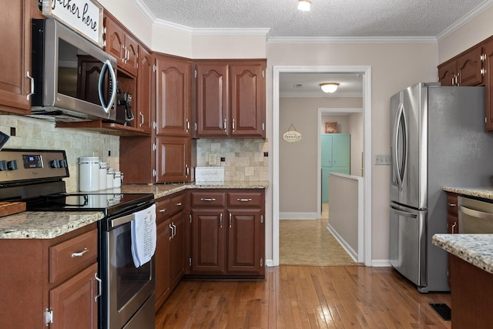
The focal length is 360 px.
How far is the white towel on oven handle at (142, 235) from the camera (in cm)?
207.2
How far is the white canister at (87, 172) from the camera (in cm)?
254.5
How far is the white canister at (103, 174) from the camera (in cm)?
273.0
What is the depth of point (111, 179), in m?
2.887
